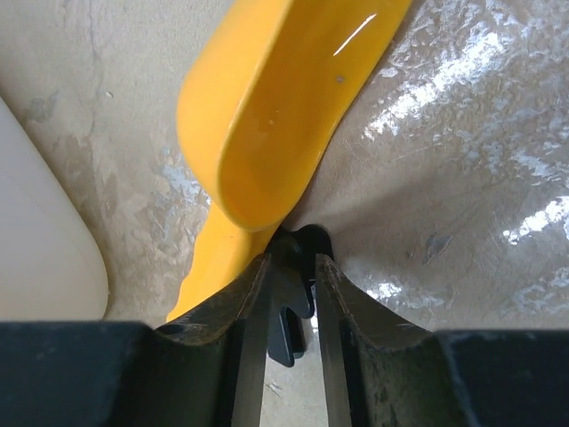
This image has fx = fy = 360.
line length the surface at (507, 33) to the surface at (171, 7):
138 mm.
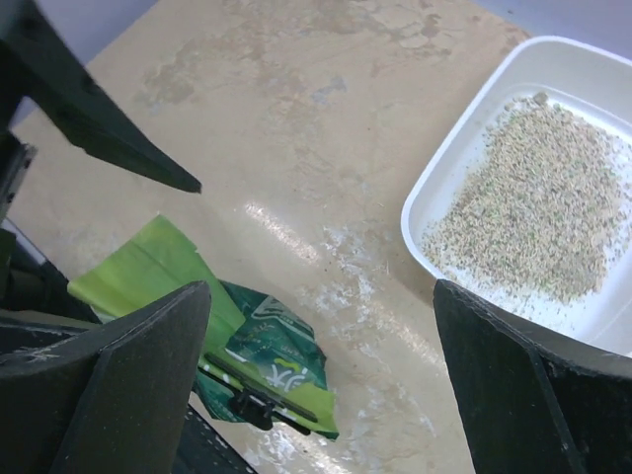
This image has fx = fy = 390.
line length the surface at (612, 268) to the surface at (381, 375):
307 mm.
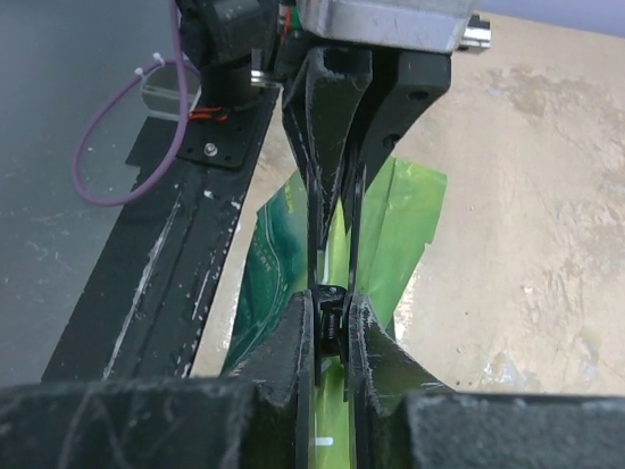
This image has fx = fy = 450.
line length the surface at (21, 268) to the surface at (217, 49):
261 mm.
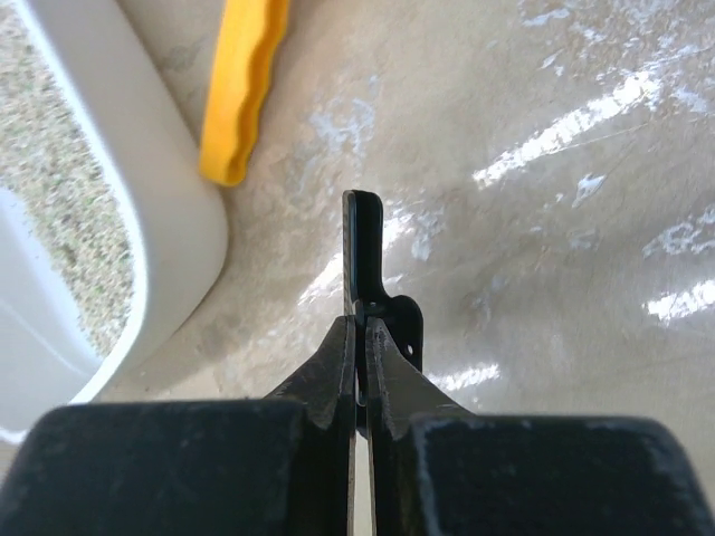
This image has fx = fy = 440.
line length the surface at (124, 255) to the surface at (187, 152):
118 mm.
